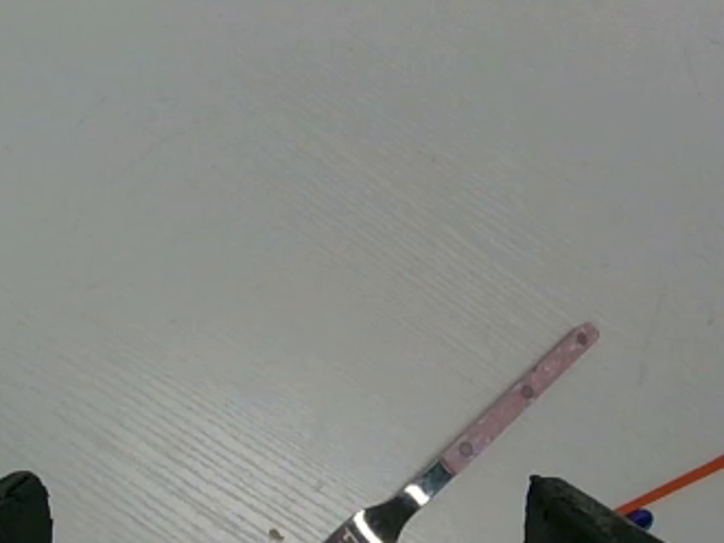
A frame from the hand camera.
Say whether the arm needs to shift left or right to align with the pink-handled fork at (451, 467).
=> Right
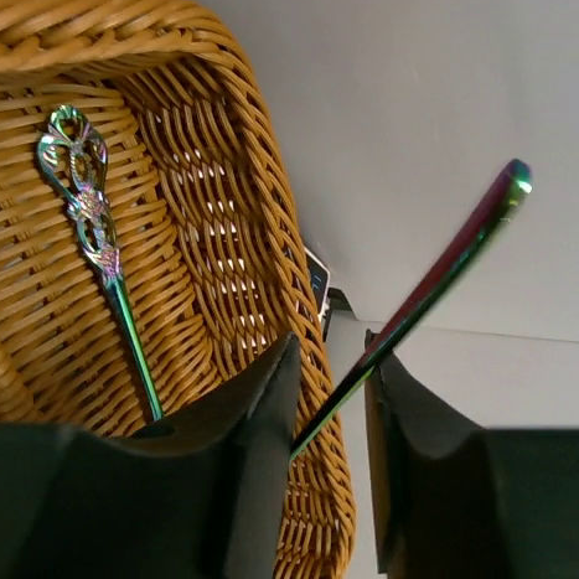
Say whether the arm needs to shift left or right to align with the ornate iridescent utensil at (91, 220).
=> Left
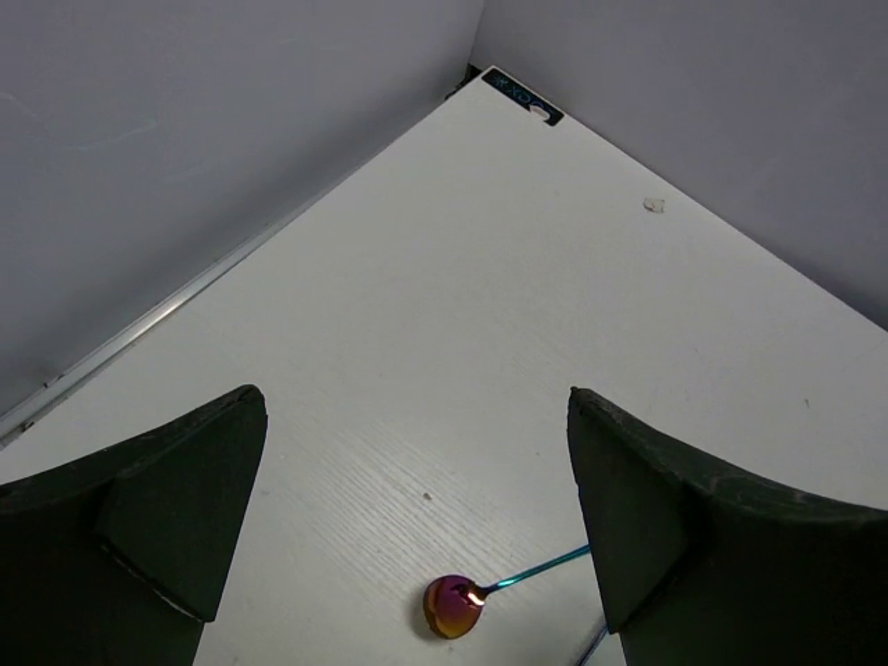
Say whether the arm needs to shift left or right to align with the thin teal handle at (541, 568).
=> Right
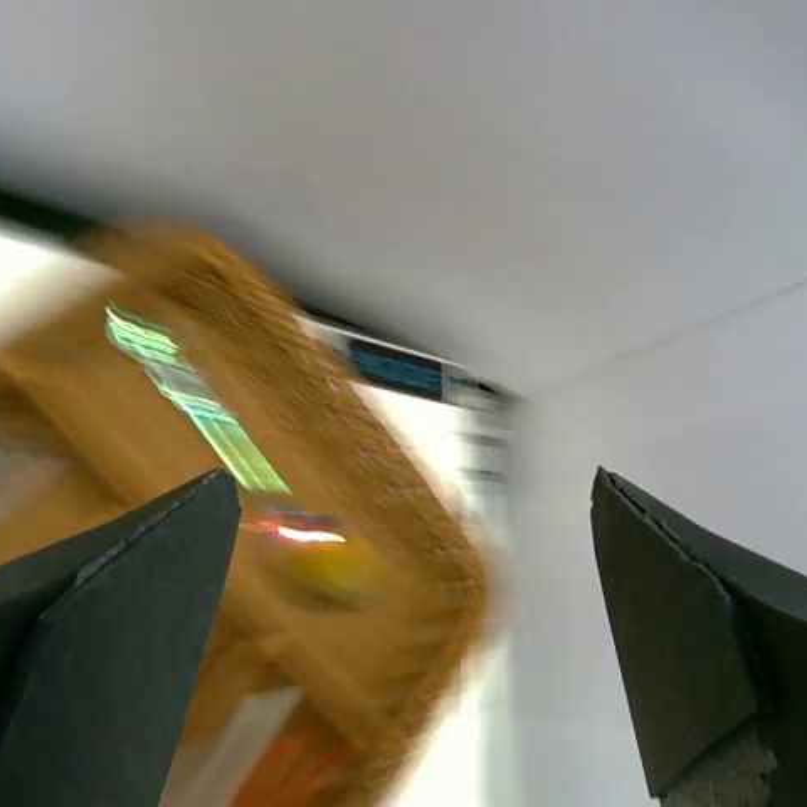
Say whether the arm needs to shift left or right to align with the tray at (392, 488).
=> Left
